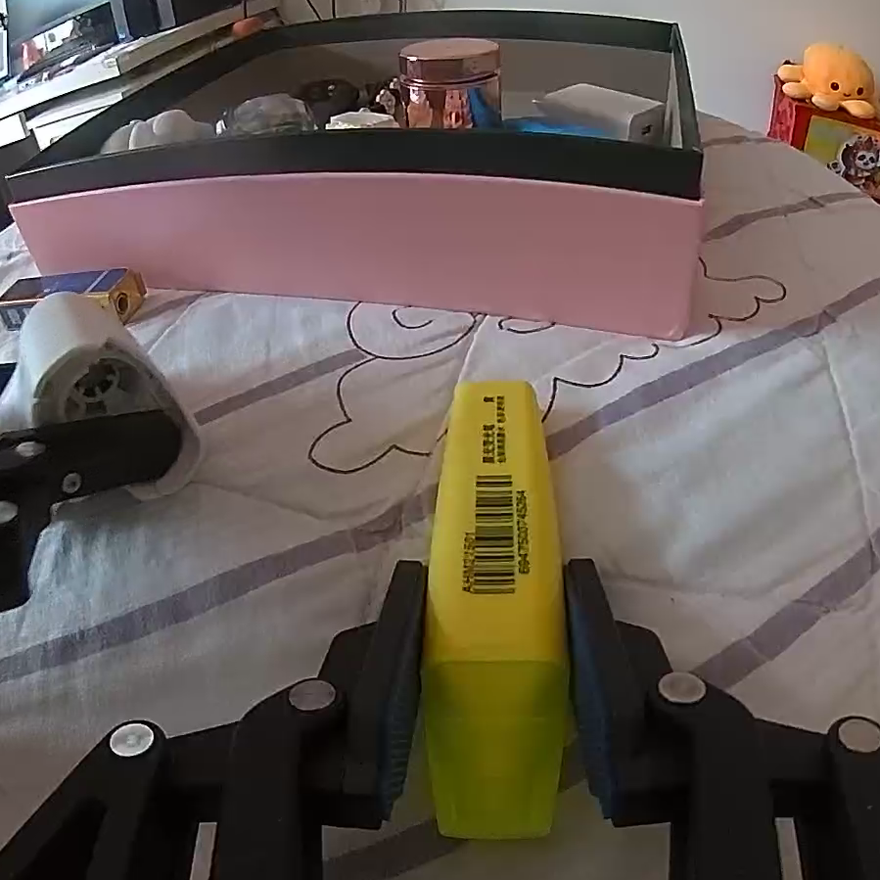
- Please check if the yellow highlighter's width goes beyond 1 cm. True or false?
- True
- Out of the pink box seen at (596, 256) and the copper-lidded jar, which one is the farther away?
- The copper-lidded jar
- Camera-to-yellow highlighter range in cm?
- 8.8 cm
